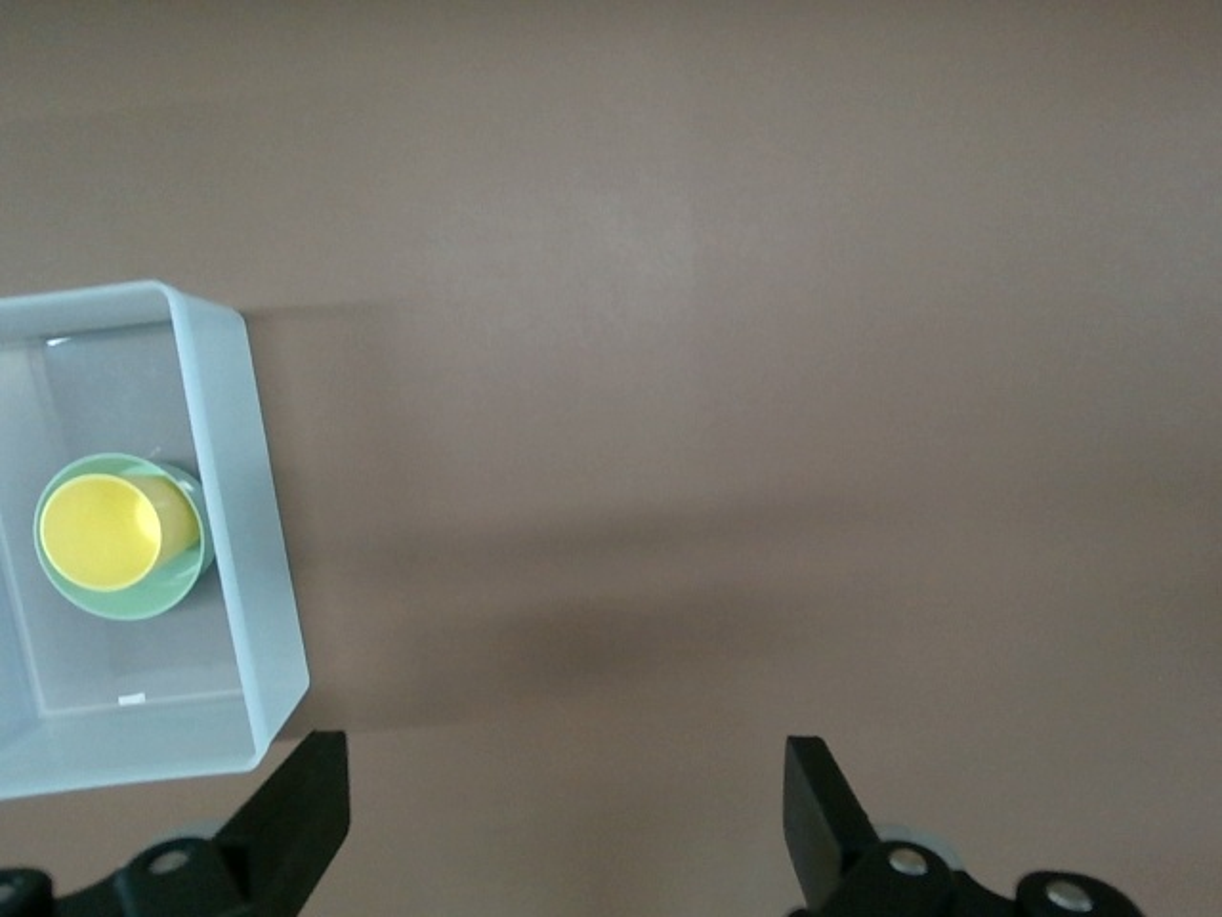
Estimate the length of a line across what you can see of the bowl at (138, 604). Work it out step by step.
Physical size ≈ 11.8 cm
Edge pixels: (104, 453), (140, 619)
Size in the image = √((140 - 104)² + (619 - 453)²) = 170 px
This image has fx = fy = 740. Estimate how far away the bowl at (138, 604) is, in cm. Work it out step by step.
Distance = focal length × physical size / size in the image = 740 × 11.8 / 170 = 51.4 cm
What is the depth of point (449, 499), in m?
0.572
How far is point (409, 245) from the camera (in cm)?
54.0
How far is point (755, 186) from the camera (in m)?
0.535
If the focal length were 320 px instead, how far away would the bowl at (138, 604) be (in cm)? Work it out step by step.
Distance = focal length × physical size / size in the image = 320 × 11.8 / 170 = 22.2 cm
